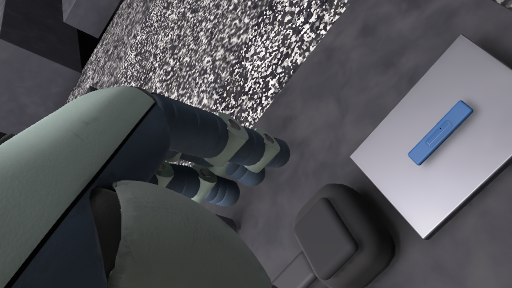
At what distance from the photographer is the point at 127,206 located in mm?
79

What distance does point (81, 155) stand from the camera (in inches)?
3.29

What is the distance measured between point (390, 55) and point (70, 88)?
1078 millimetres

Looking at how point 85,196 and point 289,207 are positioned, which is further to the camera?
point 289,207

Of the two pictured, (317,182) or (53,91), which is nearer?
(317,182)

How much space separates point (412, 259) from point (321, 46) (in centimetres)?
27.9

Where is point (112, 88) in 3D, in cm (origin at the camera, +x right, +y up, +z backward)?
(-3.6, 1.4, -11.5)

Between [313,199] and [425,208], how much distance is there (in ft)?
0.312

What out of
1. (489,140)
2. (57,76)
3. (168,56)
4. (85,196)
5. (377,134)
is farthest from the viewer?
(57,76)

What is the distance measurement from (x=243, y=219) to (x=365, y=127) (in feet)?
0.624

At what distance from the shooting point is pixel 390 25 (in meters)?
0.483

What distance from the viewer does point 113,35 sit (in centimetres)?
120.5

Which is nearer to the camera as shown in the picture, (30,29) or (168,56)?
(168,56)

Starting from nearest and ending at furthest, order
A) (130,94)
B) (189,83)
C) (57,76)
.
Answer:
1. (130,94)
2. (189,83)
3. (57,76)

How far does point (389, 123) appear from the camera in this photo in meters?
0.406

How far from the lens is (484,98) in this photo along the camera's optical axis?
0.358m

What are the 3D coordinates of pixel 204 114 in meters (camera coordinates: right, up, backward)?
(-0.016, 0.009, -0.141)

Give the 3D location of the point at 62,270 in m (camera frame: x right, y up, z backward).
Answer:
(-0.027, -0.018, -0.064)

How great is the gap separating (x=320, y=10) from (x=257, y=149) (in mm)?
468

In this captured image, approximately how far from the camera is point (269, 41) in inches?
25.72

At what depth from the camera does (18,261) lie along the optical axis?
6.1cm

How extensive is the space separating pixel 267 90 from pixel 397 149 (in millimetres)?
257

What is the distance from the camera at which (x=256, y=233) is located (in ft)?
1.751
